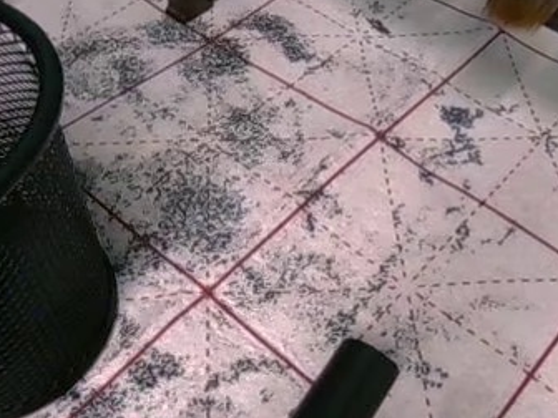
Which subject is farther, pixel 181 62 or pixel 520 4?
pixel 181 62

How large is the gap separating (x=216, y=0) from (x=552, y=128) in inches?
6.65

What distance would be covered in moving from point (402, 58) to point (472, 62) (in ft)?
0.104

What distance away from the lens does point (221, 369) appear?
0.684ft

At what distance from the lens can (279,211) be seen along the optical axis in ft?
0.811

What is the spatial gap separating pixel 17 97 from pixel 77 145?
0.078 meters

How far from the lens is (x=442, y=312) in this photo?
223 millimetres

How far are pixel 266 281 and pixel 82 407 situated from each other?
2.90 inches

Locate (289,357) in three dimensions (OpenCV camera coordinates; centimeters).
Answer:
(0.4, 4.9, 21.2)

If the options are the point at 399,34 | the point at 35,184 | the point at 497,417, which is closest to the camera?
the point at 35,184

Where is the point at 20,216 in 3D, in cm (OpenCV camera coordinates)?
(-5.9, 0.2, 14.8)

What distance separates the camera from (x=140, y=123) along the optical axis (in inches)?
10.79

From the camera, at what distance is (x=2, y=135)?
0.687 feet

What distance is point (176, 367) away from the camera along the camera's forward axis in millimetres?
208

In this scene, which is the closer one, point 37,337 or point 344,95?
point 37,337

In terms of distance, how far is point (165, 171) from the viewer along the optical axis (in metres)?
0.258

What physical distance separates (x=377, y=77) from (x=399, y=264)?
0.099 metres

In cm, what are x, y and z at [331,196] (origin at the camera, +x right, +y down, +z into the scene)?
(2.0, -0.5, 25.3)

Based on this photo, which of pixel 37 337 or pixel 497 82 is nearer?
pixel 37 337

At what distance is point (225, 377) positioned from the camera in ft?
0.679

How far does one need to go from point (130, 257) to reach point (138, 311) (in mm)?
22

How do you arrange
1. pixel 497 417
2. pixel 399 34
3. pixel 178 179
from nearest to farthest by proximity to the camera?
pixel 497 417 → pixel 178 179 → pixel 399 34

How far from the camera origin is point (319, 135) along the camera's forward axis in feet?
0.894
